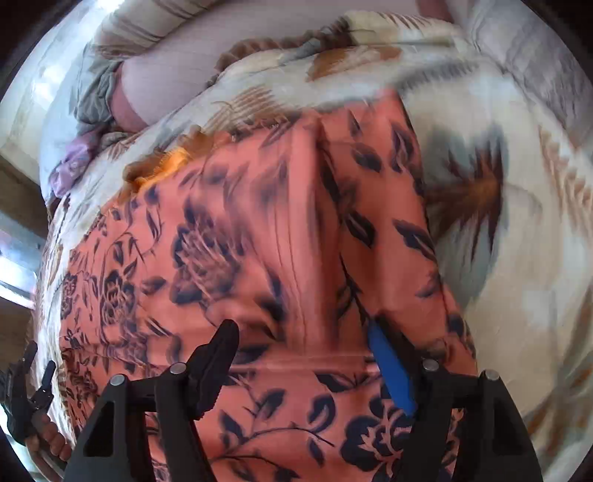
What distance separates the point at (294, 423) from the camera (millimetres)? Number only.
97
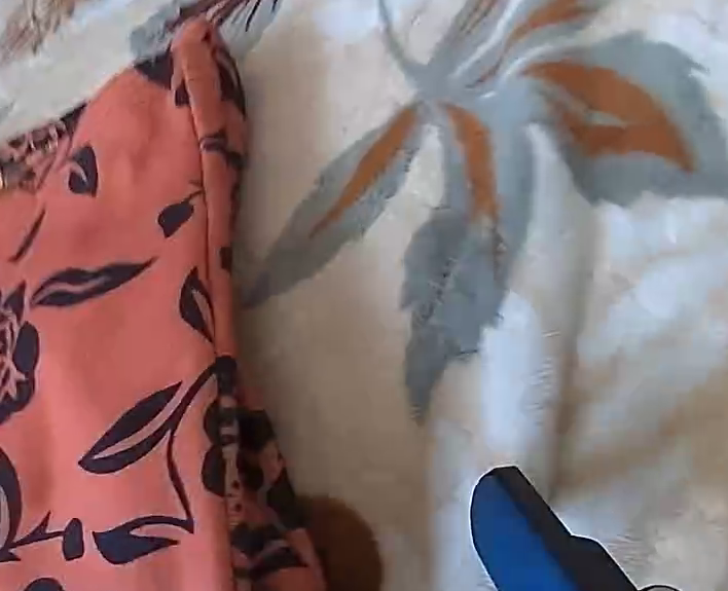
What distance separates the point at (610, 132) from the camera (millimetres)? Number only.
154
